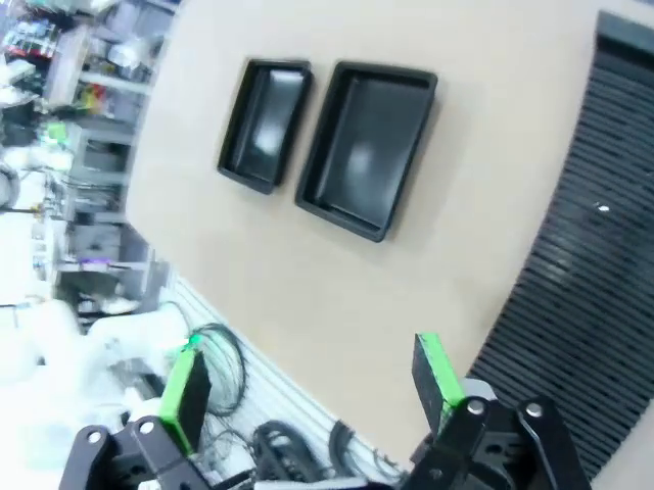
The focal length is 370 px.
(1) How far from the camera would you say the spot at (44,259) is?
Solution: Somewhere near 189.3 cm.
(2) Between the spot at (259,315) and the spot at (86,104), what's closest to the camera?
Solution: The spot at (259,315) is closer.
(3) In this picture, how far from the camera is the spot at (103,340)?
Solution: It's about 72.5 cm away.
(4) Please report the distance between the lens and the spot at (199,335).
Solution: Estimated at 88.4 cm.
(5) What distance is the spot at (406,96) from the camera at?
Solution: Roughly 38.9 cm.
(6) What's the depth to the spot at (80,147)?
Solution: 181.3 cm, roughly.
